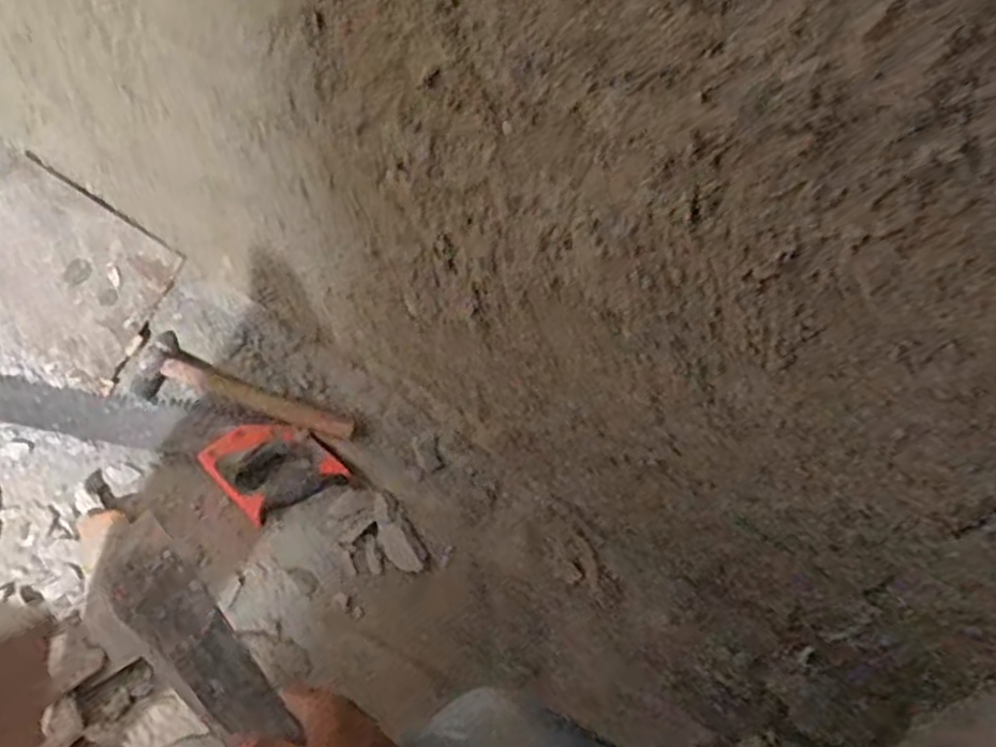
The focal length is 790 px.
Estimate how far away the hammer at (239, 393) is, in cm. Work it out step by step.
Edges: (131, 380), (356, 425)
Actual span across the view ≈ 27.8 cm
Apparent span = √((356 − 131)² + (425 − 380)²) = 229 px
Depth = focal length × actual span ÷ apparent span = 790 × 27.8 ÷ 229 = 95.9 cm
